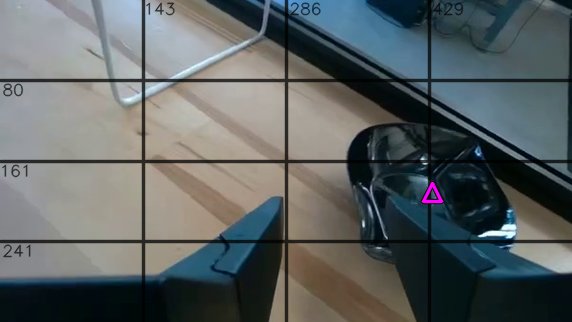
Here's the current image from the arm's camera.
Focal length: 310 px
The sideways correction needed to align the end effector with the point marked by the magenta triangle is 5.6 cm to the right.
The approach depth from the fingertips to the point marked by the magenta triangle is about 5.1 cm.
